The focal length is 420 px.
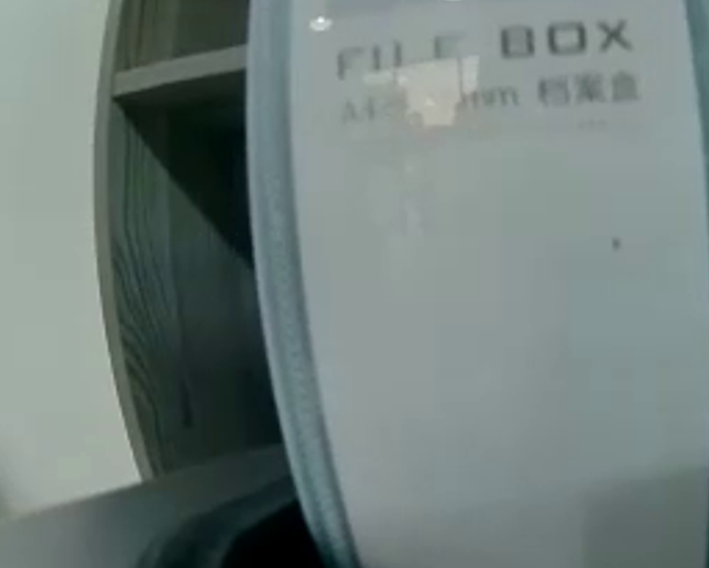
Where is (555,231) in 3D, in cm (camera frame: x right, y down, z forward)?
(2.2, -0.6, 4.3)

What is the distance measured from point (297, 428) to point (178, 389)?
0.711ft

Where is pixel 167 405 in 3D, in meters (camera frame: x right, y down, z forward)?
(-0.105, 0.067, 0.243)

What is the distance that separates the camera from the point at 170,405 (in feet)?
0.805

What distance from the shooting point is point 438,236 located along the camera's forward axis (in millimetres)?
49

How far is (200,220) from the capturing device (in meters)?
0.280

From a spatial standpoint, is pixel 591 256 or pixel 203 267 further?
pixel 203 267

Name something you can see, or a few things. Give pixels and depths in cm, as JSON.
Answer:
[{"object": "file box", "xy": [497, 250], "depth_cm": 4.6}]

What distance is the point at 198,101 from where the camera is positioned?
0.228 metres

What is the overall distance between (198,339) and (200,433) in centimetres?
5.6

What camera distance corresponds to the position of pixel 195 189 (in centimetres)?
27.6

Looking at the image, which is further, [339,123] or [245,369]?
[245,369]

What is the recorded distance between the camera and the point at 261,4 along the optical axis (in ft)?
0.181

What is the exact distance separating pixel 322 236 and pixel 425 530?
44 millimetres

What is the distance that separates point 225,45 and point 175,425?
243 millimetres

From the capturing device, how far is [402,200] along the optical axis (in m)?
0.050

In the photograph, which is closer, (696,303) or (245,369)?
(696,303)

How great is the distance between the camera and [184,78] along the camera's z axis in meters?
0.196
